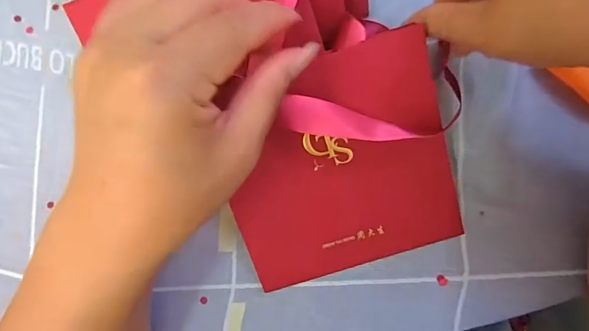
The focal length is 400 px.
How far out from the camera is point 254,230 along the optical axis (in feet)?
0.846

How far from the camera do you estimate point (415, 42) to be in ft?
0.721

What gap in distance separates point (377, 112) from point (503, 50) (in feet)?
0.228

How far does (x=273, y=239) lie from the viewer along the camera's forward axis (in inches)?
10.27

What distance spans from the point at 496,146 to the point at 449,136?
0.032 meters

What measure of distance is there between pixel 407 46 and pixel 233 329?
0.216 metres

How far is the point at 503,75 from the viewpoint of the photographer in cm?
25.7

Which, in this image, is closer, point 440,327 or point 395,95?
point 395,95

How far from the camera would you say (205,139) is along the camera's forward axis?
0.153 m

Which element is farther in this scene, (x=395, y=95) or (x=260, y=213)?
(x=260, y=213)

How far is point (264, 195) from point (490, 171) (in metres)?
0.150

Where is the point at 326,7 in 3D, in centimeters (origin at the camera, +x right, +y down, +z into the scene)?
(2.0, -9.6, 24.1)

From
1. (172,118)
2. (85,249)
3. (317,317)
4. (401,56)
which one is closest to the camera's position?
(172,118)

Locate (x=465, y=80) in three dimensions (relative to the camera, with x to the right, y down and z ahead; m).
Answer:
(0.115, -0.057, 0.265)

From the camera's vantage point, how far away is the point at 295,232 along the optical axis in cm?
26.0

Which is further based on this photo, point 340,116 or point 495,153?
point 495,153

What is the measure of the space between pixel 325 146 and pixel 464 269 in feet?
0.412

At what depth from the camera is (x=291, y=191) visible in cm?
25.1

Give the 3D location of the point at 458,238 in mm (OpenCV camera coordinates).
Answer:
(110, 49, 265)

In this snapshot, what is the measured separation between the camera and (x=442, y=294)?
0.263m

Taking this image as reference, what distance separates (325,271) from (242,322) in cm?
6.9

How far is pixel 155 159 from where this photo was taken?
145 mm

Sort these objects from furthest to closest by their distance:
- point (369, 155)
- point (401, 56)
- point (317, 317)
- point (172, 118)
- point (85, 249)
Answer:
point (317, 317), point (369, 155), point (401, 56), point (85, 249), point (172, 118)
